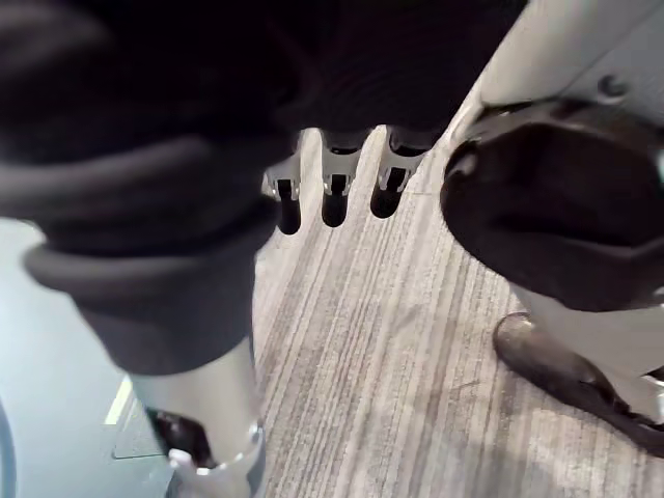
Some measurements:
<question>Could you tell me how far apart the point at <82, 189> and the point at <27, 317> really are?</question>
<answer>285 mm</answer>
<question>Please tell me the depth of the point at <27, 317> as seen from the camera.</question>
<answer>236 mm</answer>
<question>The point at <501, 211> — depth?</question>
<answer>103 mm</answer>
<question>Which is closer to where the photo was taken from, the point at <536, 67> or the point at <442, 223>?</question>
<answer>the point at <536, 67></answer>
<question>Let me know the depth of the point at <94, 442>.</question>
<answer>290 mm</answer>
